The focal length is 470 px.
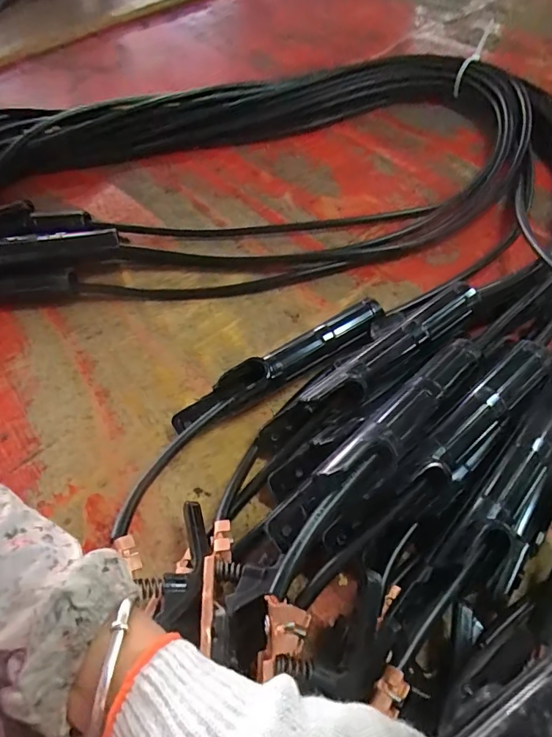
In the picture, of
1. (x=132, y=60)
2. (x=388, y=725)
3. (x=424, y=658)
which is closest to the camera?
(x=388, y=725)

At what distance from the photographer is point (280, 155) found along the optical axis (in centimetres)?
54.4

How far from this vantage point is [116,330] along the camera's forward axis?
430 millimetres

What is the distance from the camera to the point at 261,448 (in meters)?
0.352

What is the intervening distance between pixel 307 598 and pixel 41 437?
24.0cm

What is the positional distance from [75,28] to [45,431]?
0.849 meters

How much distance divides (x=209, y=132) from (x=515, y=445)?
1.720 feet

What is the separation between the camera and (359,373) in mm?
342

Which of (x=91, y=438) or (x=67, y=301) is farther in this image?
(x=67, y=301)

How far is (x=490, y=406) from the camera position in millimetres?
307

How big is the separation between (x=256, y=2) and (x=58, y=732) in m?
0.936

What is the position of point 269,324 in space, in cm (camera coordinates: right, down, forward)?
(-0.6, -4.0, 43.0)

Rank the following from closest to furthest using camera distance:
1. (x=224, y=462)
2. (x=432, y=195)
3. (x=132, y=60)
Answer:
(x=224, y=462)
(x=432, y=195)
(x=132, y=60)

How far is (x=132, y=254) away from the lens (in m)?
0.471

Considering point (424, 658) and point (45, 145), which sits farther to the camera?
point (45, 145)

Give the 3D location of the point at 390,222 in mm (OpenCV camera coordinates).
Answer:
(117, -149, 484)

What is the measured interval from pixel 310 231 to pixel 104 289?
0.698ft

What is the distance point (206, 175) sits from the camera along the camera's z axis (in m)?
0.550

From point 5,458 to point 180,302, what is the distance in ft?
0.645

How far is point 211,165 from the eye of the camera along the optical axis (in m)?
0.558

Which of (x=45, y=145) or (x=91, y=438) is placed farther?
(x=45, y=145)

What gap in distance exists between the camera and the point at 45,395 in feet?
1.300

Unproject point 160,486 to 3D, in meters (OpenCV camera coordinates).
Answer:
(-0.084, 0.086, 0.346)
